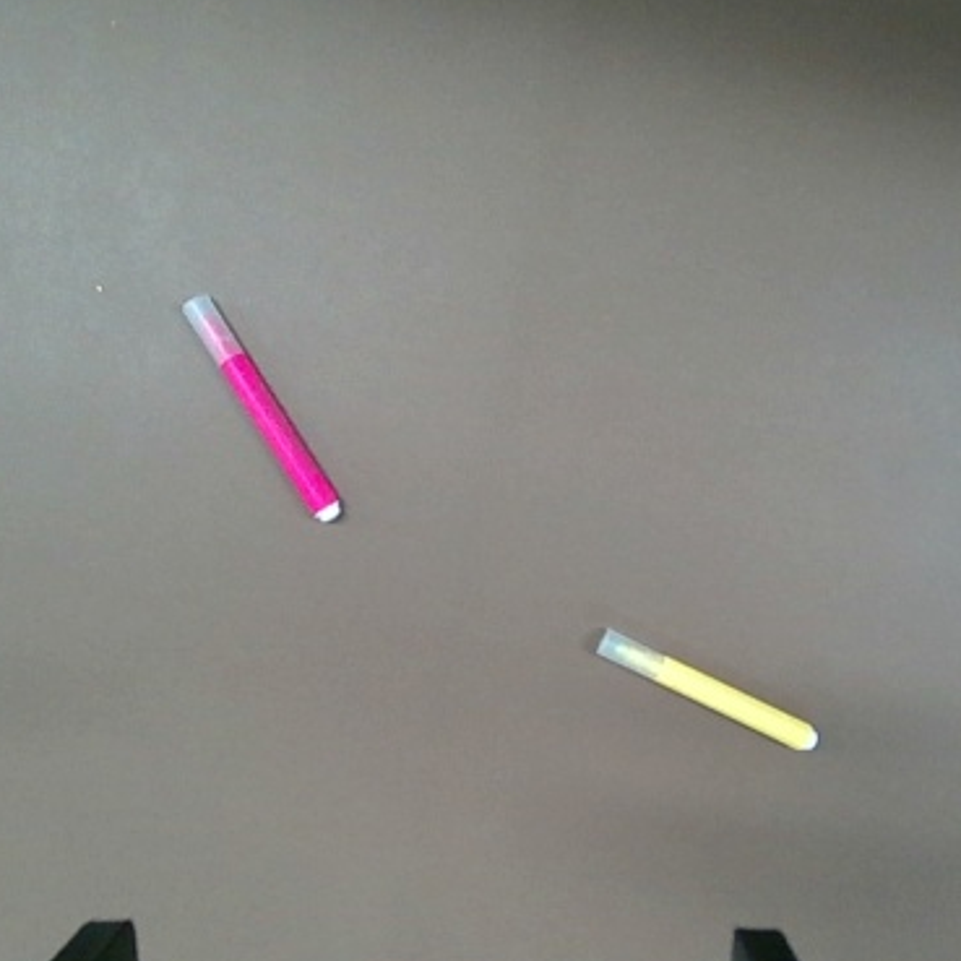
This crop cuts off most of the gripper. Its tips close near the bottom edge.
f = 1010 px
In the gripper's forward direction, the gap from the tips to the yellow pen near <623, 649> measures 39 cm.
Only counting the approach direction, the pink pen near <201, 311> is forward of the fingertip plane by 39 cm.
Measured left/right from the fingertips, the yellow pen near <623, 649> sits 8 cm to the right.
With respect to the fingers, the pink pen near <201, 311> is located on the left.
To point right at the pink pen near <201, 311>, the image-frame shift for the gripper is up.
